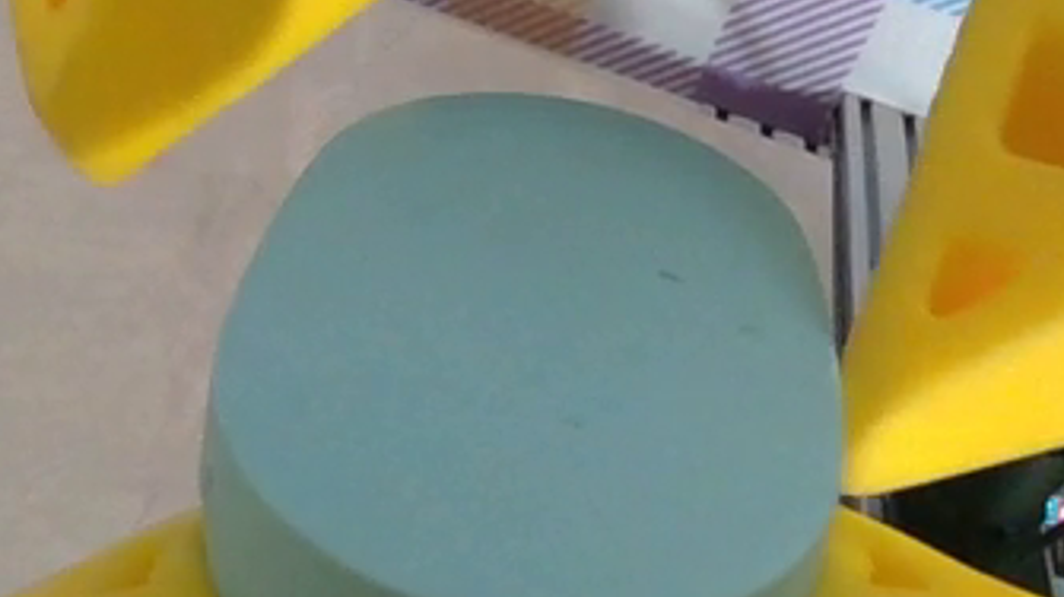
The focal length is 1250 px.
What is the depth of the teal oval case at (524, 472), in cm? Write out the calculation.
Actual span ≈ 3.4 cm
Edges: (208, 429), (831, 514)
Span in pixels = sqrt((831 - 208)^2 + (514 - 429)^2) = 629 px
Depth = focal length * actual span / span in pixels = 1250 * 3.4 / 629 = 6.8 cm
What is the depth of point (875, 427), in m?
0.084
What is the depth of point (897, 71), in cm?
80.5
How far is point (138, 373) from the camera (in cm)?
49.1
